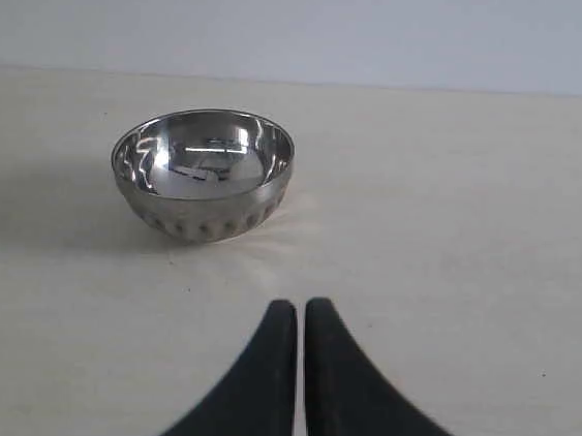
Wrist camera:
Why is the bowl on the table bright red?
It isn't red; it's silver.
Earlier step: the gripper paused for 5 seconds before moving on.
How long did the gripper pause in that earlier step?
5 seconds
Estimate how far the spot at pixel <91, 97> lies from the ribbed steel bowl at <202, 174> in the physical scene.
26.3 cm or so.
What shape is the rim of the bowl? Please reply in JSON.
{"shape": "round"}
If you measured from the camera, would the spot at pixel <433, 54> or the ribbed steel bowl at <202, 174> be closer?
The ribbed steel bowl at <202, 174> is closer to the camera.
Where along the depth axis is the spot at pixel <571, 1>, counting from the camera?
It's about 58.5 cm away.
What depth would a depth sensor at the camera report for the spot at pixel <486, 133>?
Roughly 56.6 cm from the viewpoint.
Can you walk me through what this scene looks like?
A shiny metal bowl sits on a pale, mostly bare surface, toward the upper left. Two dark gripper fingers reach in from the bottom of the view, and a plain greyish background shows along the top.
